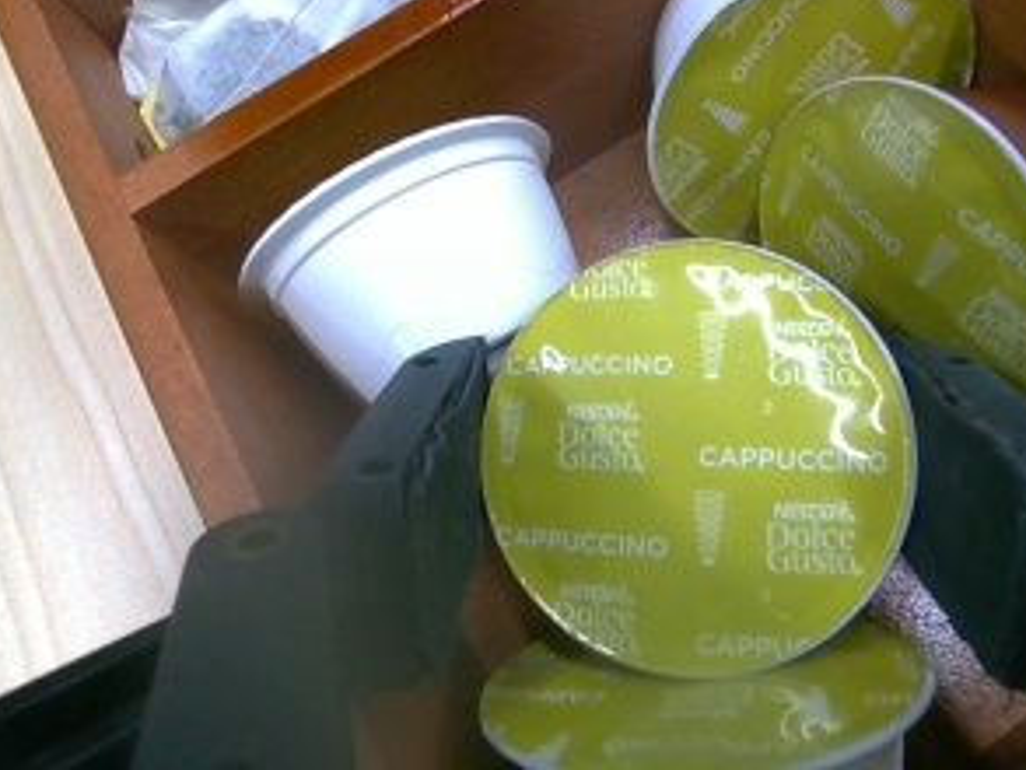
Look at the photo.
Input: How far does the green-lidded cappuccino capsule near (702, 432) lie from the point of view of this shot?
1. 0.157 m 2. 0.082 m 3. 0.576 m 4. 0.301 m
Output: 2
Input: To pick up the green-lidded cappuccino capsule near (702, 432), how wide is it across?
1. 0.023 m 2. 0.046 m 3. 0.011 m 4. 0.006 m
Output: 2
